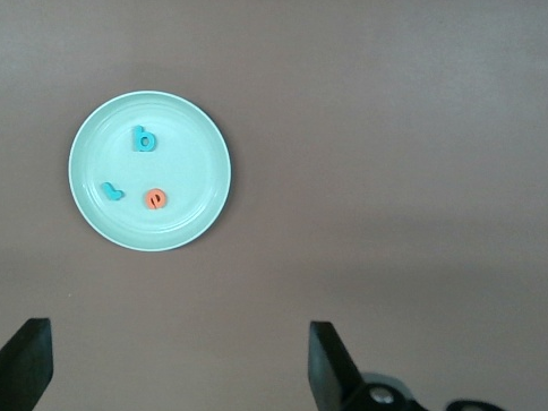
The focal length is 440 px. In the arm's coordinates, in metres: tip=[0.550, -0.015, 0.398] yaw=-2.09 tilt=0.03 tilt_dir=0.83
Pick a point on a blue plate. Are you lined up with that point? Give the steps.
Blue plate: at (146, 140)
Spot straight below the gripper: (210, 185)
Error right in the image ≈ -0.080 m
Error up in the image ≈ 0.057 m
Image right, in the arm's axes = (cos(yaw), sin(yaw)) = (cos(-2.09), sin(-2.09)) = (-0.496, -0.868)
Image up, in the arm's axes = (-sin(yaw), cos(yaw)) = (0.868, -0.496)
Move = error right * image right + error up * image up = -0.080 * (-0.496, -0.868) + 0.057 * (0.868, -0.496) = (0.089, 0.041) m
New position = tip + move = (0.550, -0.015) + (0.089, 0.041) = (0.639, 0.026) m
Length of the move = sqrt(0.089^2 + 0.041^2) = 0.098 m
Lined up (within 0.02 m)? 0.098 >= 0.02, so no
